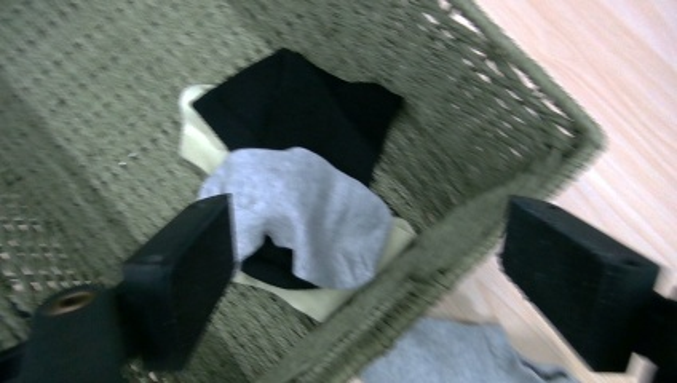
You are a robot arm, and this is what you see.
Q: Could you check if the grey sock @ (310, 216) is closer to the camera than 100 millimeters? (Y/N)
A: N
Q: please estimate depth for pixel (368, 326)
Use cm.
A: 14.8 centimeters, roughly.
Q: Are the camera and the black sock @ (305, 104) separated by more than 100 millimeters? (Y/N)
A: Y
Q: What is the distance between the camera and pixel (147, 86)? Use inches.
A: Estimated at 10.4 inches.
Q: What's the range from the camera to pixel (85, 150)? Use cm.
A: Approximately 25.9 centimeters.
